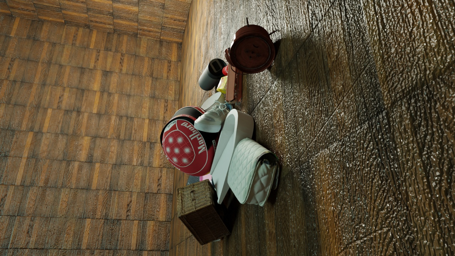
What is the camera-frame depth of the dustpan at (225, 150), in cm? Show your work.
Edges: (251, 116), (217, 202)
Actual size across the line of sight ~ 28.4 cm
Size in the image = sqrt((251 - 217)**2 + (202 - 116)**2) = 92 px
Focal length ~ 330 px
Depth = focal length * actual size / size in the image = 330 * 28.4 / 92 = 101.9 cm
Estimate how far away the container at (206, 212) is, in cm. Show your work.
Edges: (190, 184), (209, 242)
Actual size across the line of sight ~ 20.0 cm
Size in the image = sqrt((209 - 190)**2 + (242 - 184)**2) = 61 px
Depth = focal length * actual size / size in the image = 330 * 20.0 / 61 = 108.2 cm
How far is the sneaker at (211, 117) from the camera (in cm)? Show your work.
Edges: (197, 129), (231, 104)
Actual size across the line of sight ~ 14.3 cm
Size in the image = sqrt((231 - 197)**2 + (129 - 104)**2) = 42 px
Depth = focal length * actual size / size in the image = 330 * 14.3 / 42 = 112.4 cm
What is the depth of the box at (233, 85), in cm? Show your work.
Edges: (234, 67), (232, 102)
Actual size across the line of sight ~ 12.2 cm
Size in the image = sqrt((234 - 232)**2 + (102 - 67)**2) = 35 px
Depth = focal length * actual size / size in the image = 330 * 12.2 / 35 = 115.0 cm
